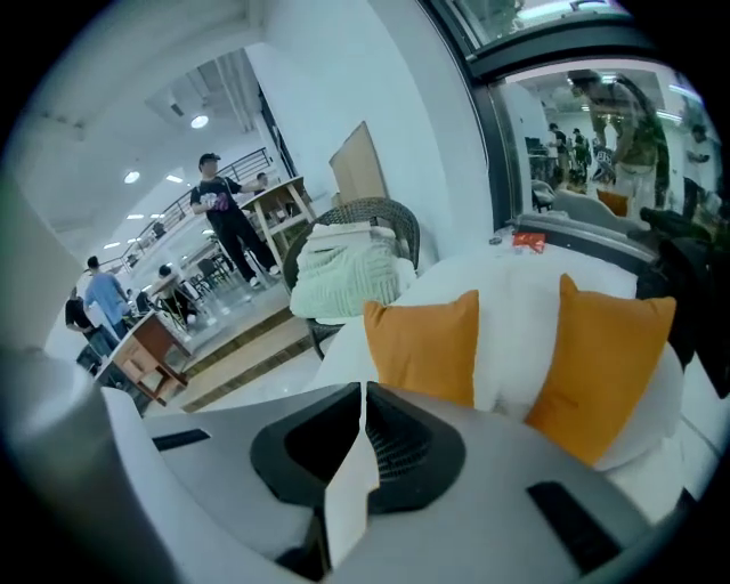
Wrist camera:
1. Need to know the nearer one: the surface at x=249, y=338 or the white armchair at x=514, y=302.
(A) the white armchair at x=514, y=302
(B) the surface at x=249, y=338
(A) the white armchair at x=514, y=302
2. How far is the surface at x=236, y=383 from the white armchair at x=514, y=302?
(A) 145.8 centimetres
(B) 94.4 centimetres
(A) 145.8 centimetres
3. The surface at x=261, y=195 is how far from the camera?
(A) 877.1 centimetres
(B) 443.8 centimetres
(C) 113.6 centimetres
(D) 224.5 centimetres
(C) 113.6 centimetres
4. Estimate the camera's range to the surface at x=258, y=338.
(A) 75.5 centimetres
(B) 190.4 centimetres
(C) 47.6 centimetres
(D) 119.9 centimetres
(D) 119.9 centimetres
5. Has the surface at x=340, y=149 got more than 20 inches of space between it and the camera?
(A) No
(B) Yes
(B) Yes
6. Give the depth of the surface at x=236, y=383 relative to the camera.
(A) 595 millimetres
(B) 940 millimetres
(B) 940 millimetres
